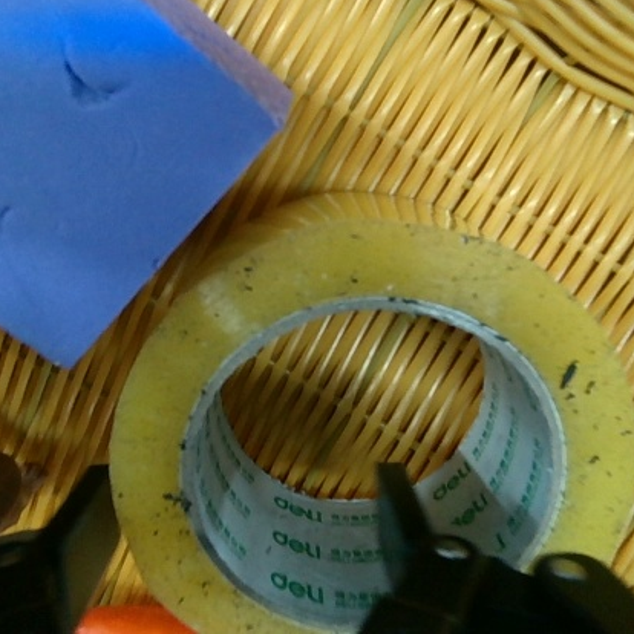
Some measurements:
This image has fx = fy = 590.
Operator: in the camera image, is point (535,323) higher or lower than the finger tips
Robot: In the camera image, point (535,323) appears higher than the finger tips.
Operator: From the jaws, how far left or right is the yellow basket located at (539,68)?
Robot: I'd say 2.8 in to the right.
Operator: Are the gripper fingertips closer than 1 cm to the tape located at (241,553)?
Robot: no
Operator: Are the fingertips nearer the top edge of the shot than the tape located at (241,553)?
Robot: Yes.
